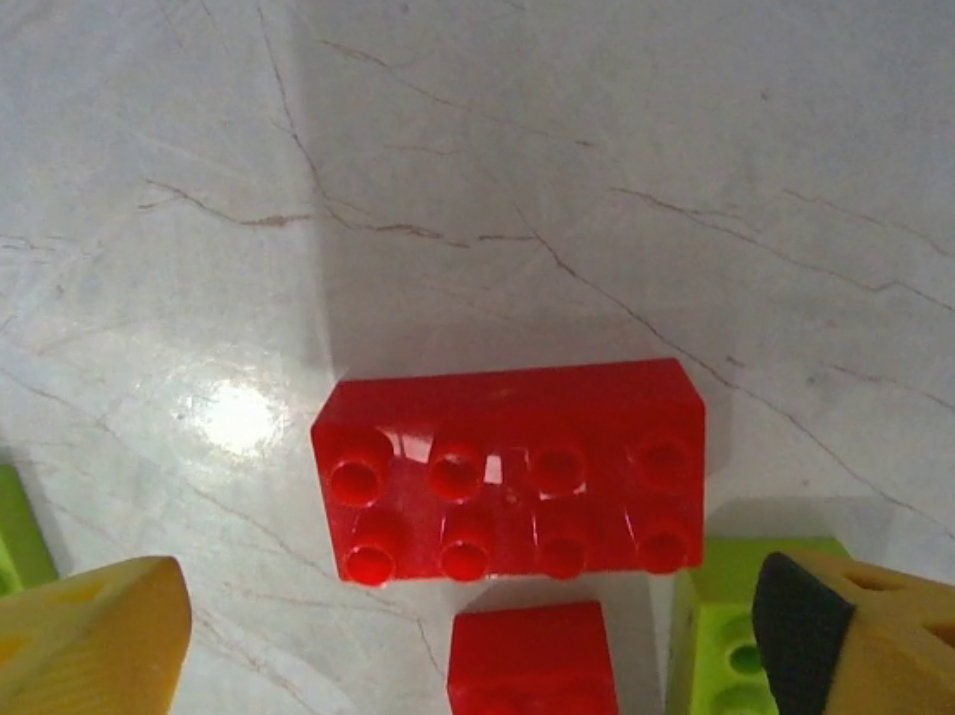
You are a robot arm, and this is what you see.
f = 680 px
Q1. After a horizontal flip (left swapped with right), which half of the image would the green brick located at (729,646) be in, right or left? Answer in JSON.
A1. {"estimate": "left"}

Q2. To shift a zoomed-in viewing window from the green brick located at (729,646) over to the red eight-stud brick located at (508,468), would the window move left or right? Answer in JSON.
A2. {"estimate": "left"}

